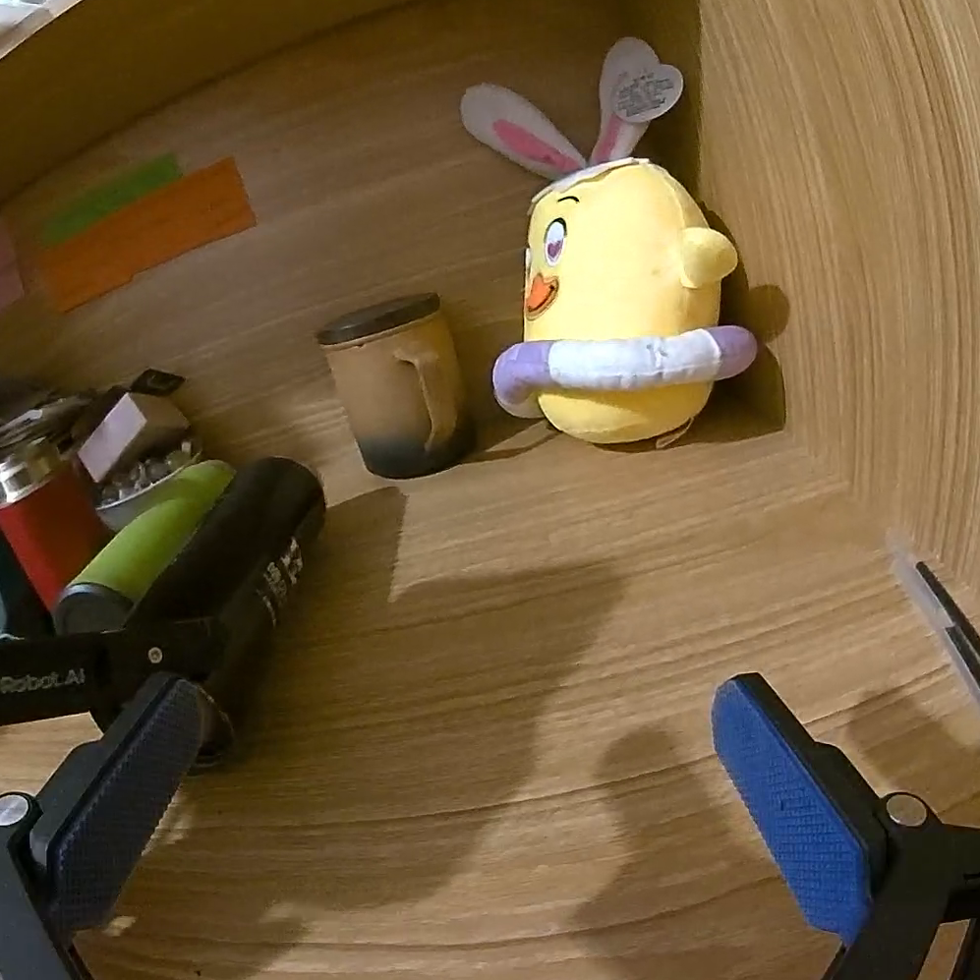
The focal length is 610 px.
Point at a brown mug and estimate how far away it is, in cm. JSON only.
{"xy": [392, 352], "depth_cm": 38.0}
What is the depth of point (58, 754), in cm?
24.0
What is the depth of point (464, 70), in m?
0.370
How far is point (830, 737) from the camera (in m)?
0.149
